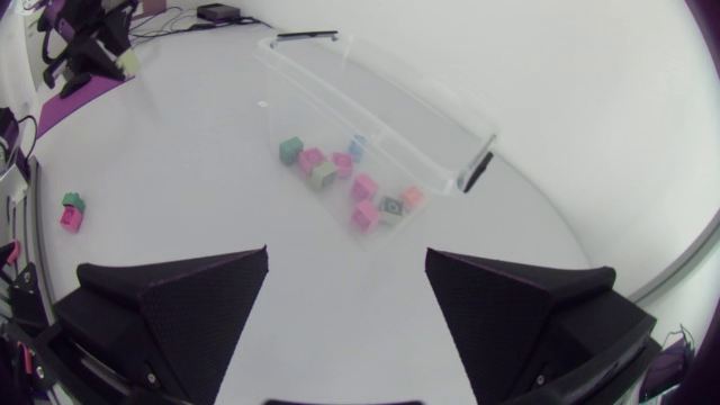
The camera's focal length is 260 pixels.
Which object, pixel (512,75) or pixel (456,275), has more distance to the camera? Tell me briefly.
The farther one is pixel (512,75).
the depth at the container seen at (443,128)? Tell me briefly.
33.2 centimetres or so.
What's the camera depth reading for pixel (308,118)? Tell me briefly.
26.3 centimetres.
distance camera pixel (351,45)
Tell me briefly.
Somewhere near 36.8 centimetres.
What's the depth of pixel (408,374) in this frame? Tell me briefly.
22.9 centimetres.
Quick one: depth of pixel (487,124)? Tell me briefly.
Estimated at 28.9 centimetres.
